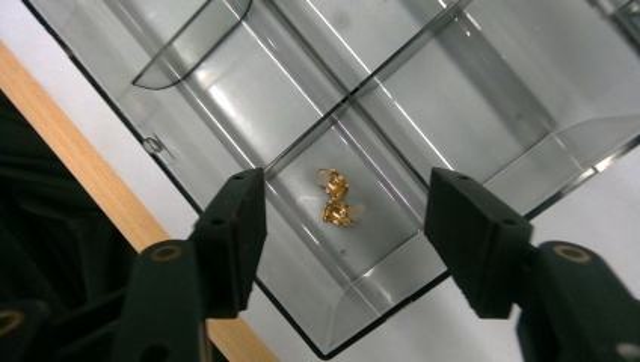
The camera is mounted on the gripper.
- Tell me the distance from the viewpoint to pixel x=509, y=64. Answer in cm.
- 12.4 centimeters
- Pixel x=352, y=202 is how far from the camera, in cm?
- 14.0 centimeters
- Give me the range from the camera to pixel x=325, y=33. Answer in cm.
- 13.2 centimeters
